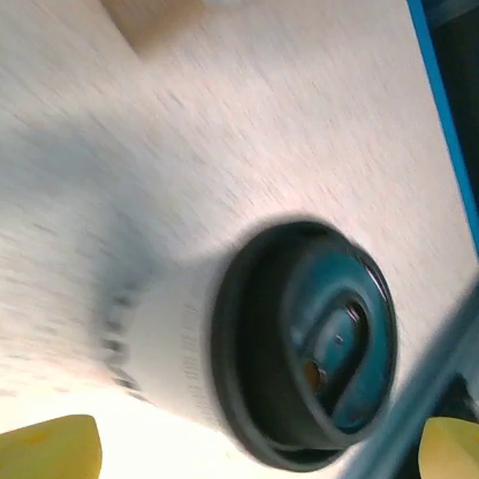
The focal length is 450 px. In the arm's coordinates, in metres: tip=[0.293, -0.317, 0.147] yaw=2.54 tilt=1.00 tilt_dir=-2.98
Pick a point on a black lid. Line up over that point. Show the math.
Black lid: at (303, 356)
Going straight down, the gripper lands at: (12, 387)
Error right in the image ≈ 0.040 m
Error up in the image ≈ 0.016 m
Image right, in the arm's axes = (cos(yaw), sin(yaw)) = (cos(2.54), sin(2.54)) = (-0.824, 0.566)
Image up, in the arm's axes = (-sin(yaw), cos(yaw)) = (-0.566, -0.824)
Move = error right × image right + error up × image up = 0.040 × (-0.824, 0.566) + 0.016 × (-0.566, -0.824) = (-0.042, 0.009) m
Target = tip + move = (0.293, -0.317) + (-0.042, 0.009) = (0.251, -0.308) m
Distance to move = √((-0.042)² + 0.009²) = 0.043 m
Lined up before the move (within 0.02 m)? 0.043 ≥ 0.02, so no
